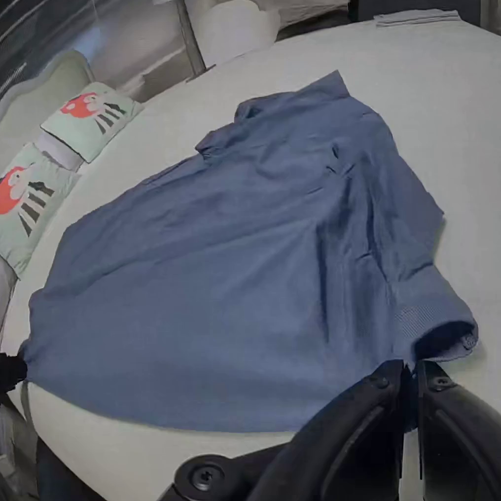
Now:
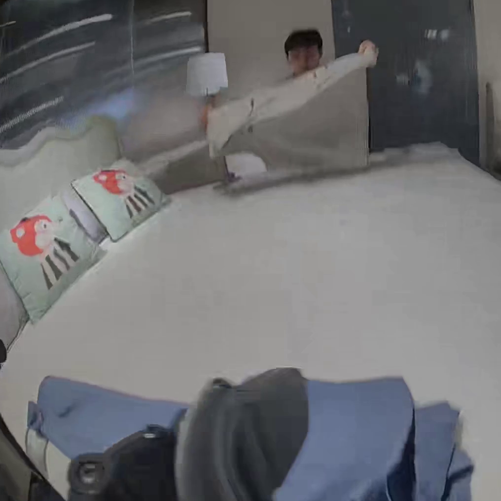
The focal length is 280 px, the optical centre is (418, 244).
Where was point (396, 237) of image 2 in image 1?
[383, 75]
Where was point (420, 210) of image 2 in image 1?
[413, 55]
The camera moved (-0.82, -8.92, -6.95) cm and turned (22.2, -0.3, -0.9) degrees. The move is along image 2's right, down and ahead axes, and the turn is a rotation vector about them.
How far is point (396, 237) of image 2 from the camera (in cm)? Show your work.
Match in image 1: (383, 75)
Lens distortion: too large to triangulate
Estimated depth: about 54.1 cm
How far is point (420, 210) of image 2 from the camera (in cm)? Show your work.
Match in image 1: (413, 55)
Lens distortion: too large to triangulate
Estimated depth: about 65.3 cm
